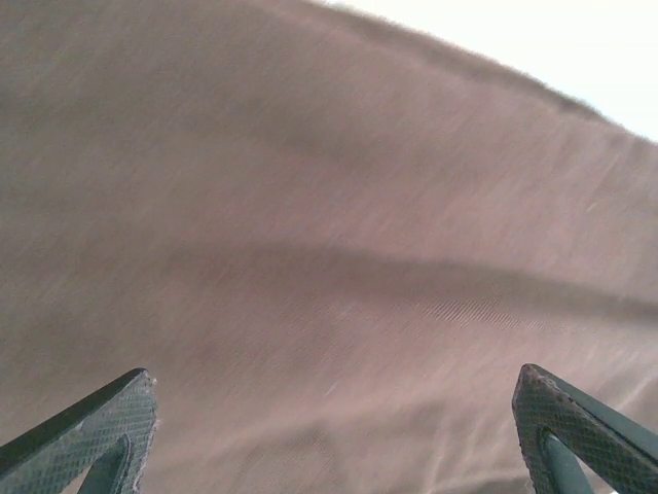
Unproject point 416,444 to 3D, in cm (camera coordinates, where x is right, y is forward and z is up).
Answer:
(4.8, 21.6, -10.4)

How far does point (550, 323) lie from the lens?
0.803ft

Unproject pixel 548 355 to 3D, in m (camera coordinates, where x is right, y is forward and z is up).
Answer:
(0.138, 0.250, -0.065)

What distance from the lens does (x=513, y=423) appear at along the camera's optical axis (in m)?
0.233

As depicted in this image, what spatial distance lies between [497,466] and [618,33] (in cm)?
25.5

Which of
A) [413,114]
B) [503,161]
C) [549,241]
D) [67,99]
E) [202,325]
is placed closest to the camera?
[67,99]

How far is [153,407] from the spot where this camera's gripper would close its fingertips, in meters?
0.043

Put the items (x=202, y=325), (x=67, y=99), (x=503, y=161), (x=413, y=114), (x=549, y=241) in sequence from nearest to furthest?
(x=67, y=99), (x=202, y=325), (x=413, y=114), (x=503, y=161), (x=549, y=241)

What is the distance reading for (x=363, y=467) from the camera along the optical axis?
0.206m

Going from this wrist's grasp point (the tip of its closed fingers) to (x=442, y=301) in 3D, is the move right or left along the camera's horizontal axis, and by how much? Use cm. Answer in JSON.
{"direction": "right", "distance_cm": 5.7}

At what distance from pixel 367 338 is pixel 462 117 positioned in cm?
11.4

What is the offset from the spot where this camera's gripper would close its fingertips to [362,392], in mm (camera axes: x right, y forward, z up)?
(15, 101, -36)

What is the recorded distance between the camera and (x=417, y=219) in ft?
0.624

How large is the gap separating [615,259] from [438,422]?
0.533ft

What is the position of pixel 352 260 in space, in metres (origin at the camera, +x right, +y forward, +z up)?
(0.011, 0.180, -0.004)

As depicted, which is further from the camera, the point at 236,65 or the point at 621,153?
the point at 621,153

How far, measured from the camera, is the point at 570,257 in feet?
0.790

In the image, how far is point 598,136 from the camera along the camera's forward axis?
0.230 metres

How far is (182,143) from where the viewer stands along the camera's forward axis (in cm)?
14.3

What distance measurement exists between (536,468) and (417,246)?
0.388ft

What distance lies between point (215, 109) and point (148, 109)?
2.3 centimetres

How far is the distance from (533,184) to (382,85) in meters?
0.105

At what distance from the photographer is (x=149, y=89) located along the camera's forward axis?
0.136 m

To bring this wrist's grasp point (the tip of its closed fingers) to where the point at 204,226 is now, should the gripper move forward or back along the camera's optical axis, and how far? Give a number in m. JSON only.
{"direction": "forward", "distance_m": 0.056}

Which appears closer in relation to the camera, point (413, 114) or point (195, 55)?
point (195, 55)

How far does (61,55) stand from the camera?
124mm

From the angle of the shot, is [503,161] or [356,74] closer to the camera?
[356,74]
